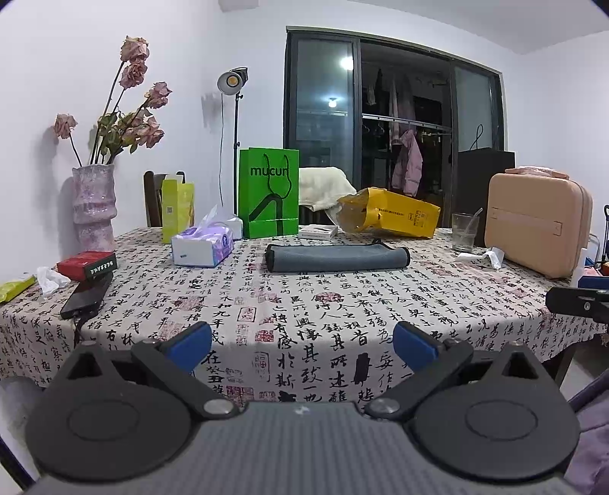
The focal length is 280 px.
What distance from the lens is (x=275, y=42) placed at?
6.479 feet

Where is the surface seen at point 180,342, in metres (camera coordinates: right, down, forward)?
(-0.051, 0.037, 0.107)

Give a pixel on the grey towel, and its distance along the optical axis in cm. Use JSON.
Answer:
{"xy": [337, 258], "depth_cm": 55.7}

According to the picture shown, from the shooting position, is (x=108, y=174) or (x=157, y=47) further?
(x=157, y=47)

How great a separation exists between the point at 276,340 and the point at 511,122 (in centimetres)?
345.0

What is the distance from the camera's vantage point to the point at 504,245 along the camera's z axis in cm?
63.2

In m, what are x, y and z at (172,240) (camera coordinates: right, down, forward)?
(-0.270, -0.025, 0.547)

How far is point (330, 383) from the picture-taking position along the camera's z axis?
0.319 metres

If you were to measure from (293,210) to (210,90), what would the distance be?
5.370ft

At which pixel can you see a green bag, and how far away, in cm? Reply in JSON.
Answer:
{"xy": [269, 192], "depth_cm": 84.2}

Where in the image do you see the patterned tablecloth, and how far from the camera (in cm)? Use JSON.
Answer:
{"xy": [343, 305], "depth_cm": 41.0}

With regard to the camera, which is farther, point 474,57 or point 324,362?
point 474,57

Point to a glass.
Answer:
(464, 231)

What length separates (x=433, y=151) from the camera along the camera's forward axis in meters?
3.565

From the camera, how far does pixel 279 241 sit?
32.04 inches

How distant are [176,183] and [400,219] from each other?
670 mm

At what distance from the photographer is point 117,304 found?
0.371 meters

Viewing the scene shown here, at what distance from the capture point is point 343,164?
2.455 meters

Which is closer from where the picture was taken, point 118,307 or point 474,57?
point 118,307

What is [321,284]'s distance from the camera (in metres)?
0.486

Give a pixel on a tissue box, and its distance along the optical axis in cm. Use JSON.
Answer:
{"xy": [202, 249], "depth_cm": 54.8}

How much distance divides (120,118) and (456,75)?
303.1 cm
